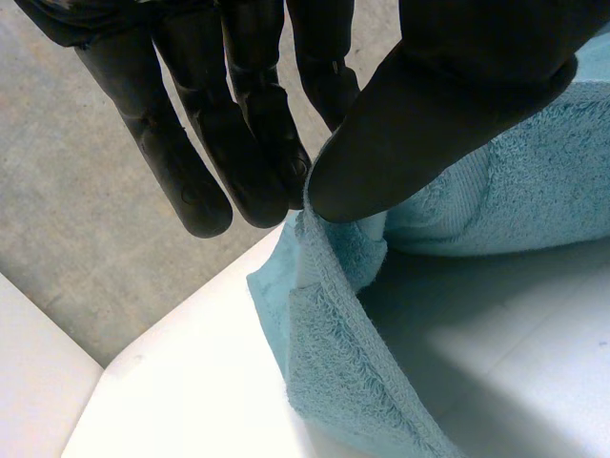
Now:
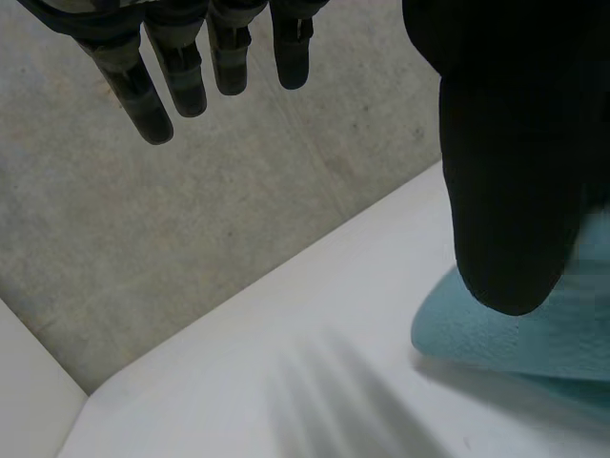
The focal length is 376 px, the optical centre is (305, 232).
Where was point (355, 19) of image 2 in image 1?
out of view
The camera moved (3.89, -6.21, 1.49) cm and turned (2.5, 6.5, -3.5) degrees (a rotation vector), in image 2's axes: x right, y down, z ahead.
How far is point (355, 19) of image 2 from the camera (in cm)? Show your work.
Match in image 1: out of view, so can't triangulate
Estimated depth ≈ 74.7 cm
